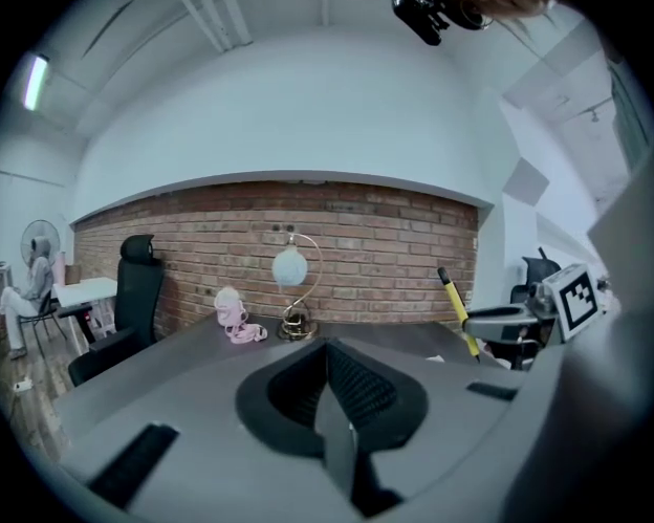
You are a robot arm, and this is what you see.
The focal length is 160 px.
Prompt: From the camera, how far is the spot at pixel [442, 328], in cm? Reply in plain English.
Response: The spot at pixel [442, 328] appears at a camera distance of 65.6 cm.

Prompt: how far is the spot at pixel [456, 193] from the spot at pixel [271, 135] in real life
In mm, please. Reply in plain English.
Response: As the crow flies, the spot at pixel [271, 135] to the spot at pixel [456, 193] is 896 mm.

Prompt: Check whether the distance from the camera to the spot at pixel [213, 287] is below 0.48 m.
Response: No.

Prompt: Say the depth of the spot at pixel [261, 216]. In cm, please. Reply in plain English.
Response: In this image, the depth of the spot at pixel [261, 216] is roughly 72.9 cm.

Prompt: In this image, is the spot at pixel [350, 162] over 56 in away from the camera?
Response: No.

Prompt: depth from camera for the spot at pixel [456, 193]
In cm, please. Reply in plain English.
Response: The spot at pixel [456, 193] has a depth from the camera of 59.4 cm.

